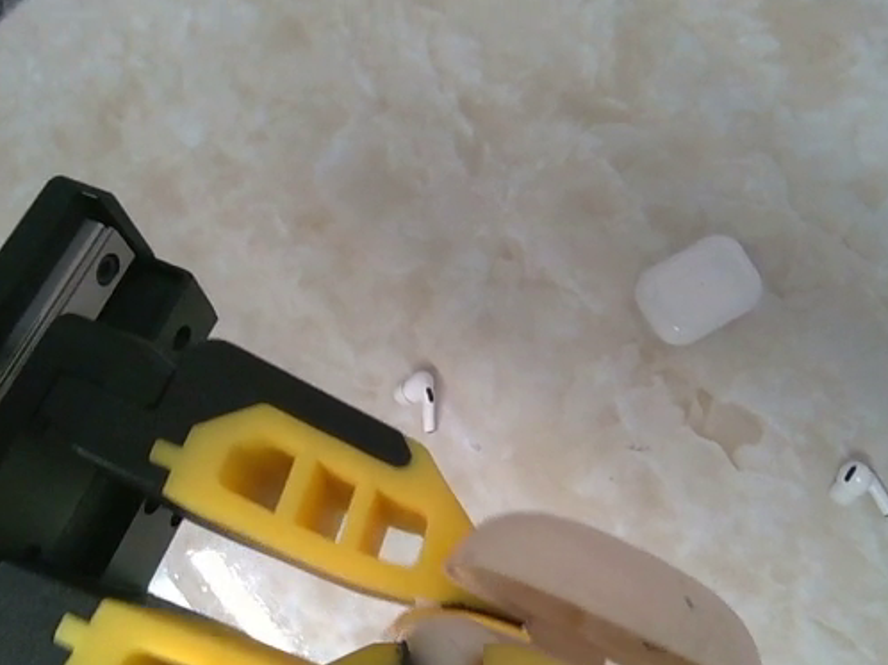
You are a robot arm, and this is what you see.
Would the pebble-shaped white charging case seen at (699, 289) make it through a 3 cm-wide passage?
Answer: no
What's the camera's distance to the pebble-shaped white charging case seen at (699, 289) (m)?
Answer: 0.354 m
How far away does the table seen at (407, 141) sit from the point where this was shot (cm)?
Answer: 41.3 cm
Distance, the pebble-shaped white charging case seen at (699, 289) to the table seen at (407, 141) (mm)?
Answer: 189 mm
